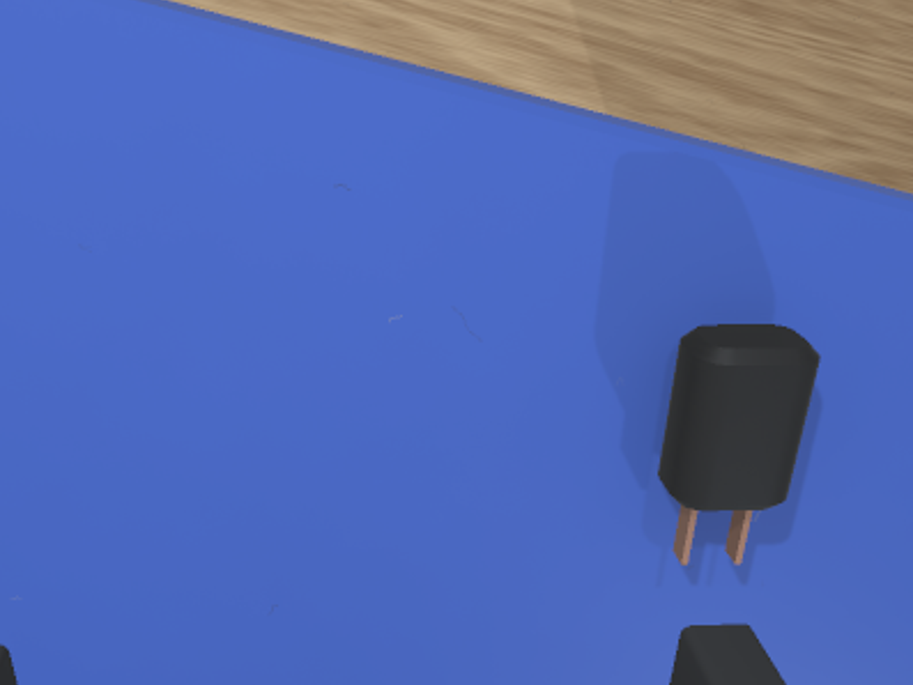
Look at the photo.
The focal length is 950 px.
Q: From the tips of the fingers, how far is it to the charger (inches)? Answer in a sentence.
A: The charger is located 4.9 inches from the end effector's fingertips.
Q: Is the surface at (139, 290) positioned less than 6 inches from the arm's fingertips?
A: yep
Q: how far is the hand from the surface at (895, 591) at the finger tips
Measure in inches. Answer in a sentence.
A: The straight-line distance between the gripper tips and the surface at (895, 591) is 7.6 inches.
